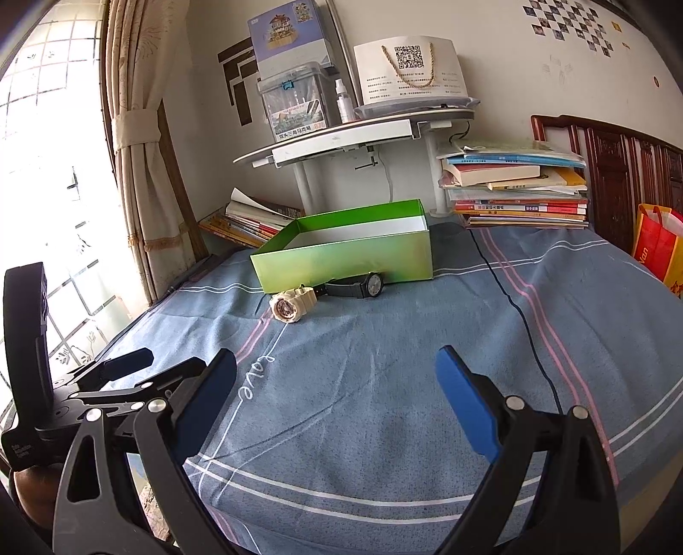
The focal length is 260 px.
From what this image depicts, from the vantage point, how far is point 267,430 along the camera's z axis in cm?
19.6

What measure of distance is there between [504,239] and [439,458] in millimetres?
391

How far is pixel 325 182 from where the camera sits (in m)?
0.709

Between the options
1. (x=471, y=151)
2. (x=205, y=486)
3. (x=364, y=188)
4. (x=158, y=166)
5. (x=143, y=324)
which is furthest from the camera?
(x=364, y=188)

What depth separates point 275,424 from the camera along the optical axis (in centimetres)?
20.1

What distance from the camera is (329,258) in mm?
371

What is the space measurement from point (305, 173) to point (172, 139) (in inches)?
15.83

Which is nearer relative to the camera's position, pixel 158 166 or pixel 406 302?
pixel 406 302

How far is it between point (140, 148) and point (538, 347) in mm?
774

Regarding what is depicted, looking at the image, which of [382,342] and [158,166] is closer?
[382,342]

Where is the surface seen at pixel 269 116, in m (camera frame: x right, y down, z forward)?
(-0.156, -0.371, 0.511)

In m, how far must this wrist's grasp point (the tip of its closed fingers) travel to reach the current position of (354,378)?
0.120

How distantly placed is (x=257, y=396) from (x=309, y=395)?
56 millimetres

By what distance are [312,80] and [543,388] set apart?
0.639 metres

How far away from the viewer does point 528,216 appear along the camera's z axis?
0.406 metres

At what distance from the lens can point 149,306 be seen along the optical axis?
20.59 inches

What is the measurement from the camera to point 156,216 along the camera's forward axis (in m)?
0.504

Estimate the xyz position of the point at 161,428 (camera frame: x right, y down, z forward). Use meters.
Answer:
(-0.052, 0.045, 0.055)

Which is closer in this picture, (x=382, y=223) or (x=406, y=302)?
(x=406, y=302)

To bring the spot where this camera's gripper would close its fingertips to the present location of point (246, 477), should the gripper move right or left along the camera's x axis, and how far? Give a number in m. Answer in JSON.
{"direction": "left", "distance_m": 0.073}

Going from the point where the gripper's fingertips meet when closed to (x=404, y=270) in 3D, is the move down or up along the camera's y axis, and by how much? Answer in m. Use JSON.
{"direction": "up", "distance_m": 0.046}

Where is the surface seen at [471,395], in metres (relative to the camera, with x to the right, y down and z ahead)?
(0.046, 0.041, 0.076)

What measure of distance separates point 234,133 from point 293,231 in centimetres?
43.1

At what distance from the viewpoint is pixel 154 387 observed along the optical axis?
107 millimetres

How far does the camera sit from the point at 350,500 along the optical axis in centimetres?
12.8

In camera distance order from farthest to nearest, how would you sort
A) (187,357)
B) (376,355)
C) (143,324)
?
(143,324) → (187,357) → (376,355)

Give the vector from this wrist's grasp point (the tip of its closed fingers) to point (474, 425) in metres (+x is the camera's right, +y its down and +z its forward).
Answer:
(0.045, 0.013, -0.060)
